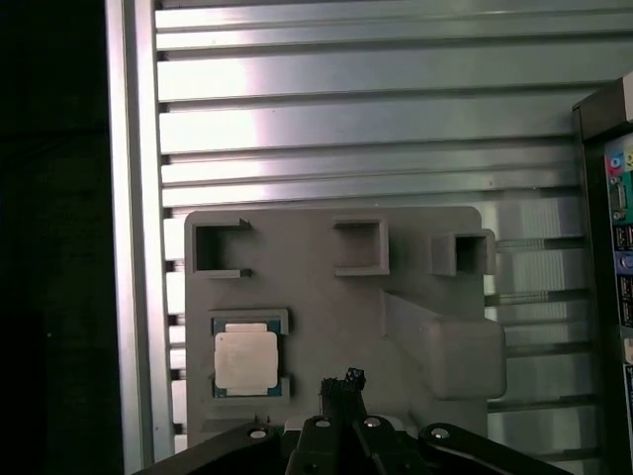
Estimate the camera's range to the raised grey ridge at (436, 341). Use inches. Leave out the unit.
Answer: 5.8
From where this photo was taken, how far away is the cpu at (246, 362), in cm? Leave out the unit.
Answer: 26.7
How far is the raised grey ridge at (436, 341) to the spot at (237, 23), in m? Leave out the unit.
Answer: 0.274
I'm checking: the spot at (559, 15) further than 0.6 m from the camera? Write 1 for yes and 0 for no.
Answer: 0
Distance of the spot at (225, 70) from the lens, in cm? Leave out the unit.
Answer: 29.5
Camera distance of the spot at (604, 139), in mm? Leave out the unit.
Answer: 272
